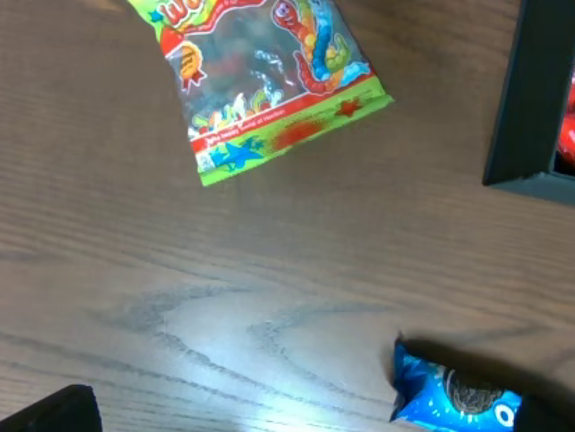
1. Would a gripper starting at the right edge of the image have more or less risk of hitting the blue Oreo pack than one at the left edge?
more
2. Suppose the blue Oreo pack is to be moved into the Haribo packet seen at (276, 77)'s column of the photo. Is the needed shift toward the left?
yes
